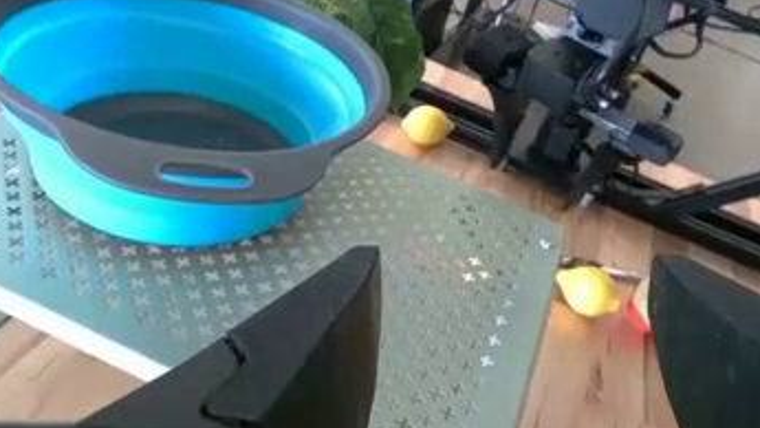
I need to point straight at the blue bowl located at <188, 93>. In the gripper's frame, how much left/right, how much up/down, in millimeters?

You'd move 170 mm to the left and 49 mm down.

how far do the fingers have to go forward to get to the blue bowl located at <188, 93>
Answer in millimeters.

The blue bowl located at <188, 93>: 325 mm.

